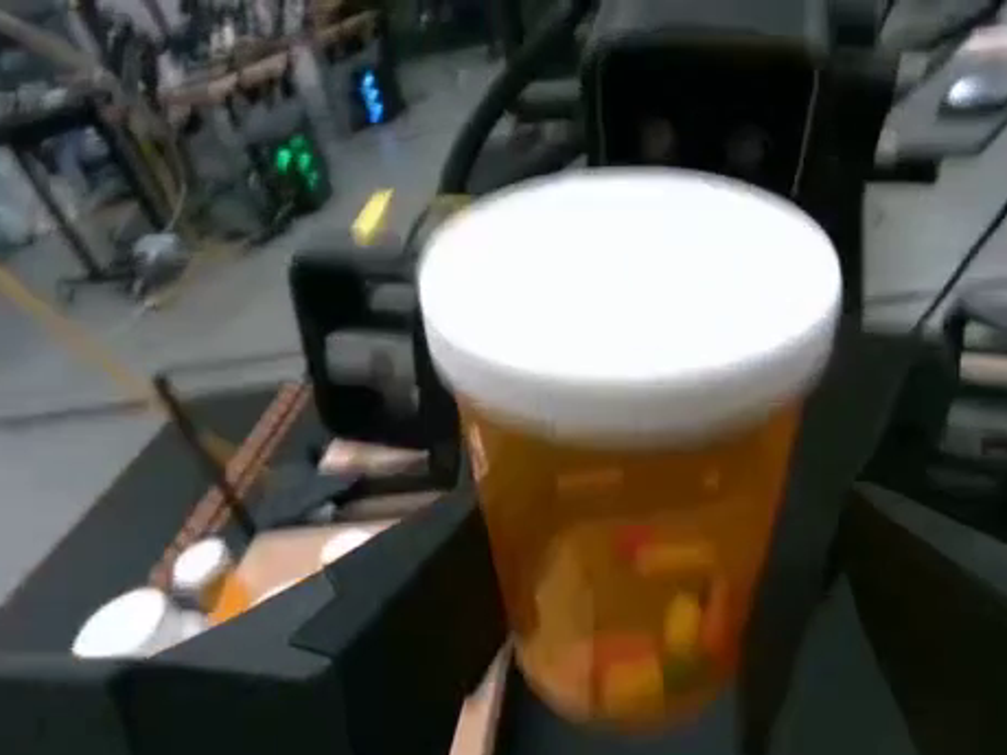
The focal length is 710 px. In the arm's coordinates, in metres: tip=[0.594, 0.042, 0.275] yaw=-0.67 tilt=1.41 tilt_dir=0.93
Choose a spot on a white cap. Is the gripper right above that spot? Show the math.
White cap: pixel (629, 287)
Spot straight below the gripper: (664, 524)
Offset right in the picture ≈ 0.003 m
Offset up in the picture ≈ -0.020 m (measured parallel to the ground, though from here the point appears above the landing spot)
Picture right, in the arm's axes = (cos(yaw), sin(yaw)) = (cos(-0.67), sin(-0.67)) = (0.784, -0.621)
Picture up, in the arm's axes = (-sin(yaw), cos(yaw)) = (0.621, 0.784)
Move = offset right * picture right + offset up * picture up = 0.003 * (0.784, -0.621) + (-0.020) * (0.621, 0.784) = (-0.010, -0.018) m
New position = tip + move = (0.594, 0.042) + (-0.010, -0.018) = (0.584, 0.024) m
Distance to move = sqrt((-0.010)^2 + (-0.018)^2) = 0.021 m
Lined up (within 0.02 m)? 0.021 >= 0.02, so no
